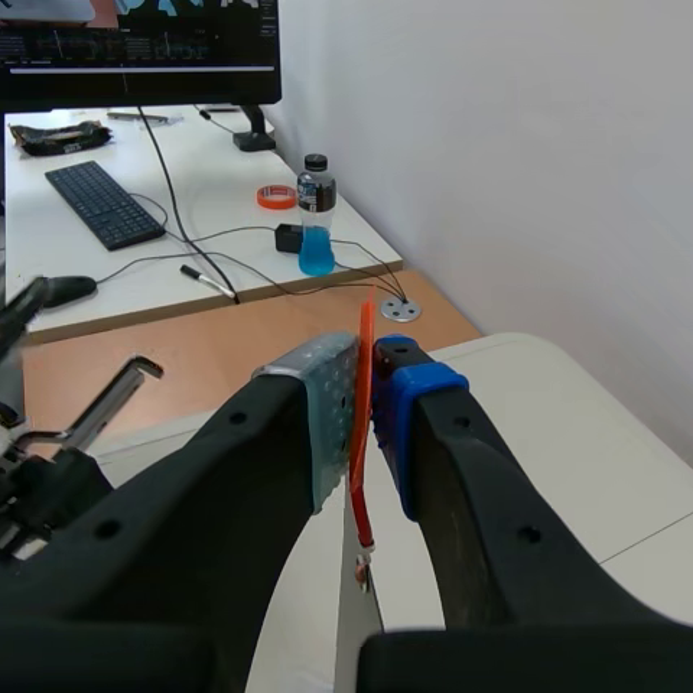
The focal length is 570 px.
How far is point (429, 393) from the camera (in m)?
0.100
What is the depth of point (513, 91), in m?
0.785
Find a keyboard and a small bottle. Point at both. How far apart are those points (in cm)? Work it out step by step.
Keyboard: pixel (113, 215), depth: about 112.4 cm
Small bottle: pixel (315, 184), depth: about 95.8 cm
Difference in the image plane: about 43.9 cm
Depth difference = 112.4 - 95.8 = 16.6 cm
Straight-line distance = sqrt(difference in the image plane^2 + depth difference^2) = sqrt(43.9^2 + 16.6^2) = 46.9 cm
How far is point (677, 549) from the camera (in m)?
0.447
